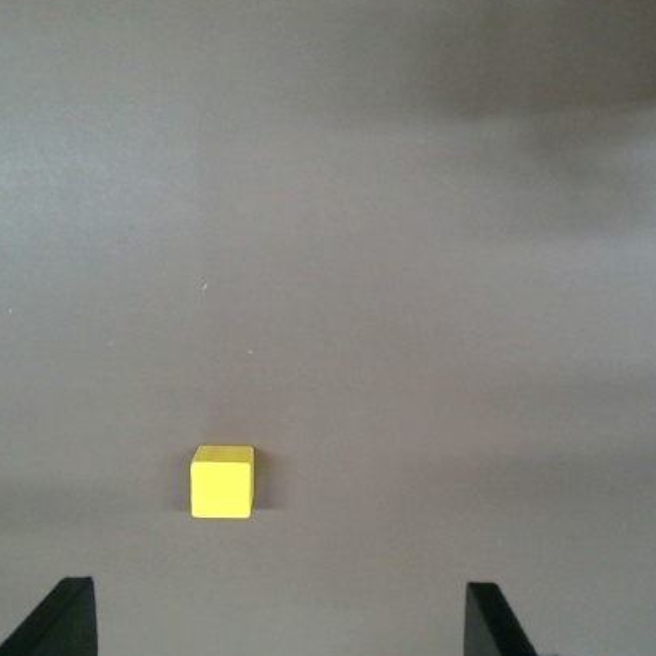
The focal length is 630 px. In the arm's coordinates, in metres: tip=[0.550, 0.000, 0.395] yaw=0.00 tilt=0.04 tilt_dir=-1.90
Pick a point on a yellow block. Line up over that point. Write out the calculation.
Yellow block: at (220, 467)
Where the gripper would land: (317, 366)
Offset right in the image ≈ -0.081 m
Offset up in the image ≈ -0.078 m
Image right, in the arm's axes = (cos(yaw), sin(yaw)) = (cos(0.00), sin(0.00)) = (1.000, 0.000)
Image up, in the arm's axes = (-sin(yaw), cos(yaw)) = (0.000, 1.000)
Move = offset right × image right + offset up × image up = -0.081 × (1.000, 0.000) + (-0.078) × (0.000, 1.000) = (-0.081, -0.078) m
Target = tip + move = (0.550, 0.000) + (-0.081, -0.078) = (0.469, -0.078) m
Distance to move = √((-0.081)² + (-0.078)²) = 0.112 m
Lined up to begin with (within 0.02 m)? 0.112 ≥ 0.02, so no
